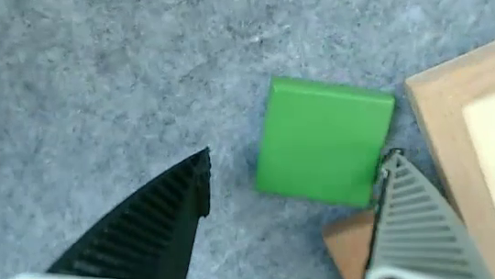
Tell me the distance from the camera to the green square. Approximately 122 mm.
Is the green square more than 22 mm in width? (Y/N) Y.
